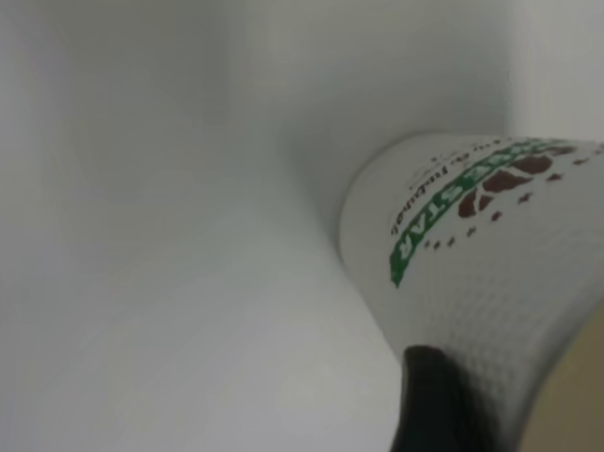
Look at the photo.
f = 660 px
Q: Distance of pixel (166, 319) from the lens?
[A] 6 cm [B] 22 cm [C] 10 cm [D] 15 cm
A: [B] 22 cm
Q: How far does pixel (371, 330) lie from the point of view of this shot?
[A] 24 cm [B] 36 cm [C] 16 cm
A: [A] 24 cm
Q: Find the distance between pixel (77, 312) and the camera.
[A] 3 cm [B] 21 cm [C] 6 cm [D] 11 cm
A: [B] 21 cm
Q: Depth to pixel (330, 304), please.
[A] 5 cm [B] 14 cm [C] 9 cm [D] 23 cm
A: [D] 23 cm
